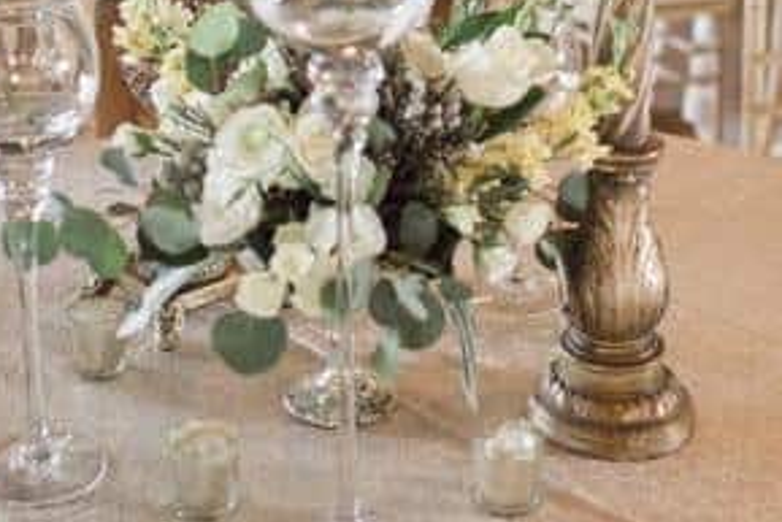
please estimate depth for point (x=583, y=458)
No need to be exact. 172 centimetres.
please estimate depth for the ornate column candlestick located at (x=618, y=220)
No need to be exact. 171 centimetres.
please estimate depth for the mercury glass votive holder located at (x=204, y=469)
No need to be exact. 164 centimetres.
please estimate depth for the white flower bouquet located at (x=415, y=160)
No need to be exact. 165 centimetres.
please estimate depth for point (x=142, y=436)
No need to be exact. 176 centimetres.
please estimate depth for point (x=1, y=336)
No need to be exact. 193 centimetres.
